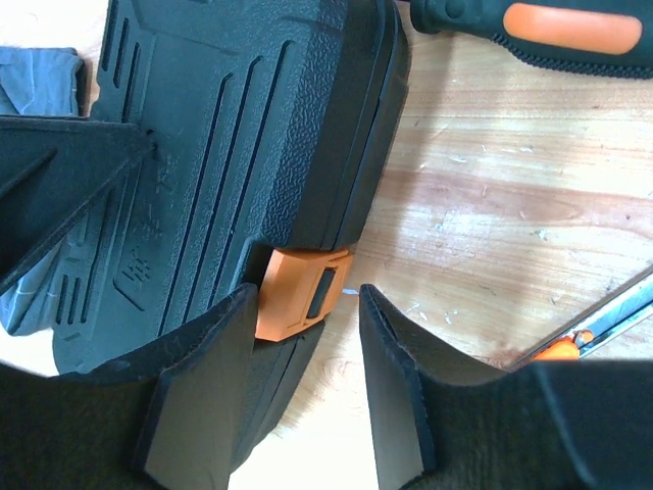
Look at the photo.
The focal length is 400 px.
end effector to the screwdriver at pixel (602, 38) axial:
0.037m
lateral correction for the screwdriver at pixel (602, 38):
right
